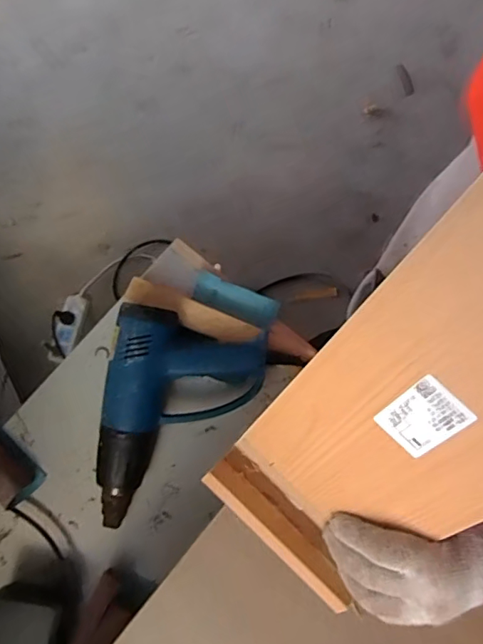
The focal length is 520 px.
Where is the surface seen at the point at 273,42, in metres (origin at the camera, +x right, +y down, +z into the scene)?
(0.094, -0.792, 1.497)

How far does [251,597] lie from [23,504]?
0.33m

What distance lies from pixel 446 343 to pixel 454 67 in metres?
1.39

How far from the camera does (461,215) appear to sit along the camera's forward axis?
10.18 inches

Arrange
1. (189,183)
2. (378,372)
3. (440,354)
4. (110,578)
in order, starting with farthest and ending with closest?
(189,183)
(110,578)
(378,372)
(440,354)

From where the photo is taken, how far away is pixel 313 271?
1316mm

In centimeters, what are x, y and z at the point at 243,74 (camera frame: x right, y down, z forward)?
(0.7, -68.7, 146.6)

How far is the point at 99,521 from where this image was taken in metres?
0.63

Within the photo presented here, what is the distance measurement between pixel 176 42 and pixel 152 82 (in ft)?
0.49

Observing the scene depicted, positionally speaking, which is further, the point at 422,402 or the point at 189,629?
the point at 189,629

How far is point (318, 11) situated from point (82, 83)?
2.282 ft

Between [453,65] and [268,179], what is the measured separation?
598mm

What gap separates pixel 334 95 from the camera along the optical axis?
1.43m

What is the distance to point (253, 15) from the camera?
1527 millimetres

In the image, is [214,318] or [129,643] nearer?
[129,643]

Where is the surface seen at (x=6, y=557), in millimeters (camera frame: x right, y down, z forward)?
(-286, 288, 634)

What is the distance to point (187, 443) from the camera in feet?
2.17

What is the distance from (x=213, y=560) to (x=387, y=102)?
1.32 metres

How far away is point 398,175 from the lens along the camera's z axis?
1347 millimetres

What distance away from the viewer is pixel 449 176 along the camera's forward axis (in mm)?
690

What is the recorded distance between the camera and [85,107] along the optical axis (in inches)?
57.13

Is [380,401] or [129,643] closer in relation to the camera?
[380,401]

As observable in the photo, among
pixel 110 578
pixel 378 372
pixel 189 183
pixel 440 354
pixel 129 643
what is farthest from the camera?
pixel 189 183
